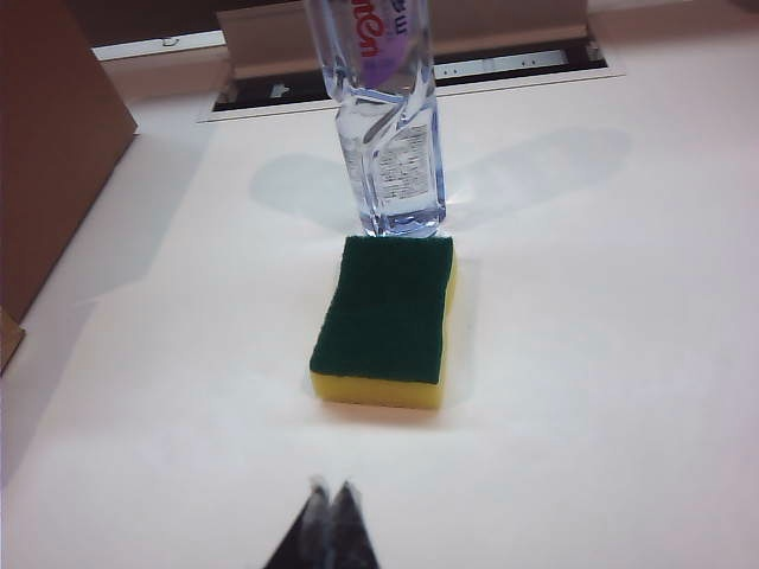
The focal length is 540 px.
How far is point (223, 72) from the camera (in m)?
0.574
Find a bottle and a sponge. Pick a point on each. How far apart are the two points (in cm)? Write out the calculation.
Bottle: at (372, 42), depth ≈ 26.1 cm
Sponge: at (377, 352), depth ≈ 28.5 cm
Difference in the image plane ≈ 15.3 cm
Depth difference = 28.5 − 26.1 = 2.4 cm
Straight-line distance = √(difference in the image plane² + depth difference²) = √(15.3² + 2.4²) = 15.5 cm
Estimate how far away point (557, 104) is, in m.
0.452
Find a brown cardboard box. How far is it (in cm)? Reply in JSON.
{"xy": [67, 125], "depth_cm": 42.1}
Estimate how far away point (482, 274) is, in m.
0.344
